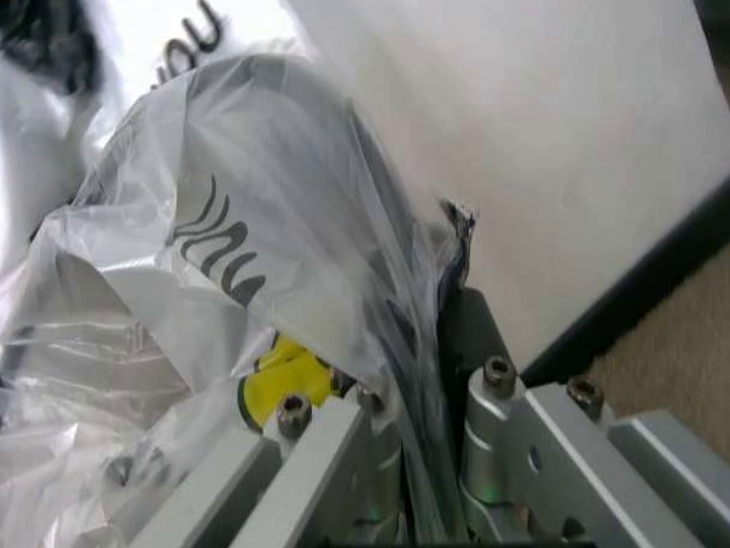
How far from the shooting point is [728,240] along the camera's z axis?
45.3 centimetres

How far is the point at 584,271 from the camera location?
17.79 inches

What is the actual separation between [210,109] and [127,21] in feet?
0.89

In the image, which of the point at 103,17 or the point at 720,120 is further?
the point at 720,120

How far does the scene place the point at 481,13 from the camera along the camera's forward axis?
39.5 cm

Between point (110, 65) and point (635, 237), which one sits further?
point (635, 237)

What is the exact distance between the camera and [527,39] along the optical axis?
0.40 m

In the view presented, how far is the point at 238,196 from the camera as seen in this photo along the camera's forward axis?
0.392 ft

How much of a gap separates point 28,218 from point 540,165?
48.5 cm

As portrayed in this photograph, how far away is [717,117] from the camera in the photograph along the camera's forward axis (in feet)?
1.42

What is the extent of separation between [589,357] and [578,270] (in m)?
0.08

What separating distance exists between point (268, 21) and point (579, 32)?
1.025 ft

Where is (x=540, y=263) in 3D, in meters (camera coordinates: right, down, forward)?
(0.199, -0.009, 0.446)

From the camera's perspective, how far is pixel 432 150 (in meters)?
0.41

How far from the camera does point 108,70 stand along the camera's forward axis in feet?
1.11

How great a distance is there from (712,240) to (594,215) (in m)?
0.14

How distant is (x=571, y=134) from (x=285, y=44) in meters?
0.30

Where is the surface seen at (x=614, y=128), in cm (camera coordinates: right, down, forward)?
(27.0, -11.7, 42.6)

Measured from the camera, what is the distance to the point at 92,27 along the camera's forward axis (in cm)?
33.5

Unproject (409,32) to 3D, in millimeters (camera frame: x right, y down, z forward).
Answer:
(44, -180, 392)

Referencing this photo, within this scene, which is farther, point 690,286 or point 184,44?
point 690,286
